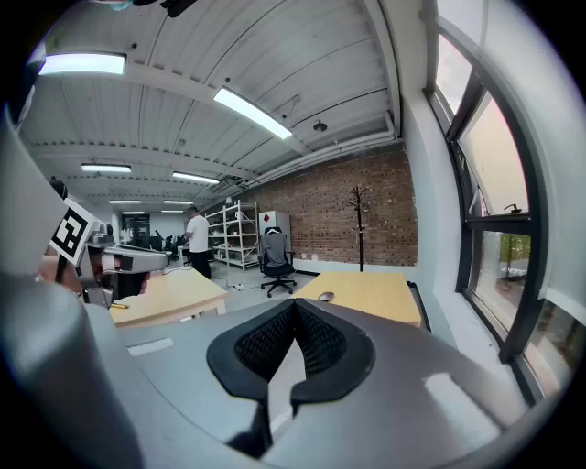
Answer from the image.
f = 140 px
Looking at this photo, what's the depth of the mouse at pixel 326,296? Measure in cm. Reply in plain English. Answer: The range from the camera to the mouse at pixel 326,296 is 62.2 centimetres.
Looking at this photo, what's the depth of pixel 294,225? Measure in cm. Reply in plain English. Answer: The range from the camera to pixel 294,225 is 335.2 centimetres.
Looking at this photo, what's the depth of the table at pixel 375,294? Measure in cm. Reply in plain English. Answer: The range from the camera to the table at pixel 375,294 is 60.7 centimetres.
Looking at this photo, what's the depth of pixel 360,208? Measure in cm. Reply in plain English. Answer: The range from the camera to pixel 360,208 is 201.8 centimetres.
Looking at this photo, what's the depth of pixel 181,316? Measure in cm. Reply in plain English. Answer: The range from the camera to pixel 181,316 is 49.7 centimetres.
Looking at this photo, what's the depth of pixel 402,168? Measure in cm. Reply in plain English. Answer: The range from the camera to pixel 402,168 is 190.3 centimetres.
